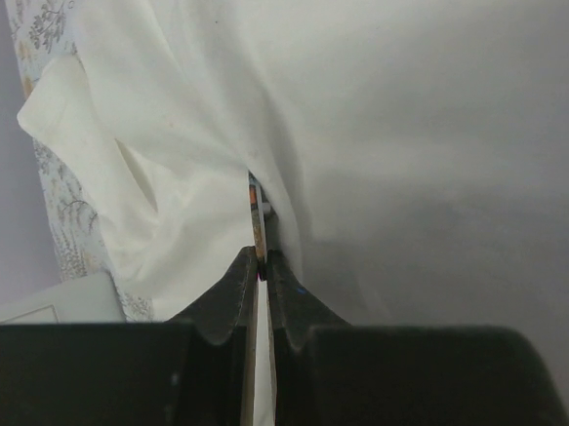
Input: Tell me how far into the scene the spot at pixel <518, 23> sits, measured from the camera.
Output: Approximately 3.3 inches.
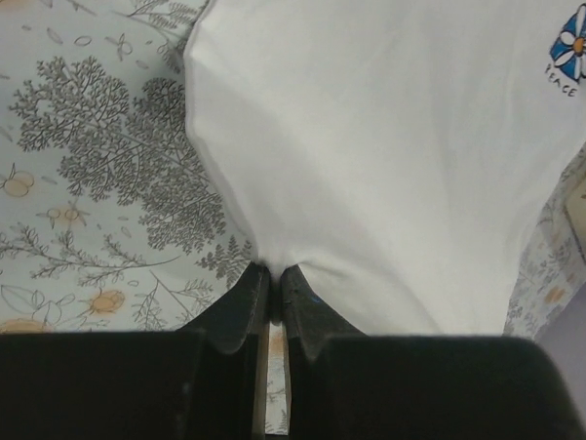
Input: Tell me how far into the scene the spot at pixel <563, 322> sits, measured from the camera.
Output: Approximately 31.0 inches.
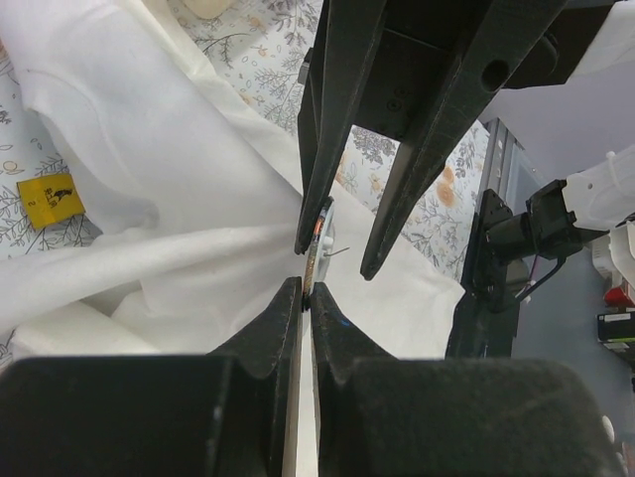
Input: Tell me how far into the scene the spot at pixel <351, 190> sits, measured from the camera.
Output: Approximately 17.8 inches.
